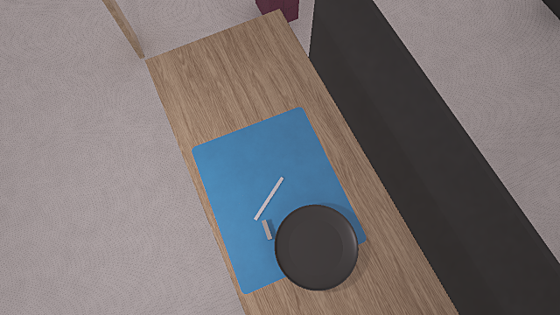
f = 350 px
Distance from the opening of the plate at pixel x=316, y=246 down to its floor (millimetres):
20
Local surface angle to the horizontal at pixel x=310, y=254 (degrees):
0
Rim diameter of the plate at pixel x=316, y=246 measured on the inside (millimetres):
243
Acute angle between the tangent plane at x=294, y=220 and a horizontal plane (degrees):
23
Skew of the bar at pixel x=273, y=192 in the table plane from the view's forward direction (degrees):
34
